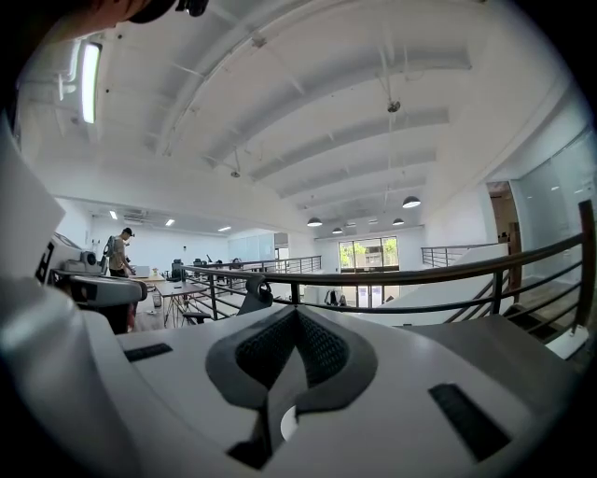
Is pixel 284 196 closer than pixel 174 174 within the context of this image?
No

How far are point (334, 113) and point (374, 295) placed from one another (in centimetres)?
916.7

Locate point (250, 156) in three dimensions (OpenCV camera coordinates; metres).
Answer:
(-1.317, -2.264, 3.420)

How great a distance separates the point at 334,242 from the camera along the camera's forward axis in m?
7.405

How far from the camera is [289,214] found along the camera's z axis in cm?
622.4

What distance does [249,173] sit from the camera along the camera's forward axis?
13.885 feet

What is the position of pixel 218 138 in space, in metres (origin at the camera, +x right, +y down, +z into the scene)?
(-1.791, -2.255, 2.516)

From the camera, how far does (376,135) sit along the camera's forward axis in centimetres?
258.2

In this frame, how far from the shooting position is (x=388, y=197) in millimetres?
5447

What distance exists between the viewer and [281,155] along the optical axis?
354.6cm

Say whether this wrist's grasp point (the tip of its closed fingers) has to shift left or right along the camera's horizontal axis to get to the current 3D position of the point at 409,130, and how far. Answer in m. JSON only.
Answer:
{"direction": "right", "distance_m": 2.580}

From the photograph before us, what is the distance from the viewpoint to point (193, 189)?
2.953 meters

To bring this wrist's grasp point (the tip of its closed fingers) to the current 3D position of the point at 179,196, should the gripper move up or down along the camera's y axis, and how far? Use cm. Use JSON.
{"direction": "up", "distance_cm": 105.6}

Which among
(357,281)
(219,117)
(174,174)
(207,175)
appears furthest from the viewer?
(207,175)

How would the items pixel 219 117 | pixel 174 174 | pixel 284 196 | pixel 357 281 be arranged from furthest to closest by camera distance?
1. pixel 284 196
2. pixel 174 174
3. pixel 219 117
4. pixel 357 281

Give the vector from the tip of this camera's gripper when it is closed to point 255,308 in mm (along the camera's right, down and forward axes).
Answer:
(-309, 450, 832)

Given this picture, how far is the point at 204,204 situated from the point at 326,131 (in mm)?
3472

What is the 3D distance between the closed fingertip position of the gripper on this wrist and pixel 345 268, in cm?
771.9

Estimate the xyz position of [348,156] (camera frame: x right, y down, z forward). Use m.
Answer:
(1.426, -2.378, 3.585)

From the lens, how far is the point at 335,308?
34.32 inches

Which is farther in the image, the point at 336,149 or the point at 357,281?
the point at 336,149

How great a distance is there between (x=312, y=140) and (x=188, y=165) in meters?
3.149

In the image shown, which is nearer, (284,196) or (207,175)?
(207,175)

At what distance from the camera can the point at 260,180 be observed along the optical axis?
4649 millimetres

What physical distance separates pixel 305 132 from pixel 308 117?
42.9 cm

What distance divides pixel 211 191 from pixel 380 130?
176.48 inches

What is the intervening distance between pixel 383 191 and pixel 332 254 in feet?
12.993
